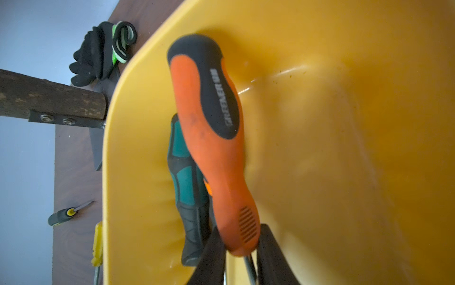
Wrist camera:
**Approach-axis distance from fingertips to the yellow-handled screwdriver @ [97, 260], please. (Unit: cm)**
7.8 centimeters

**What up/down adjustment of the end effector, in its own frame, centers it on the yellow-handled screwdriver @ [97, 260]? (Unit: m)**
down 0.169 meters

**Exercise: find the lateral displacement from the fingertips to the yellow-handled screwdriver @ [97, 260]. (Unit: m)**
left 0.212 meters

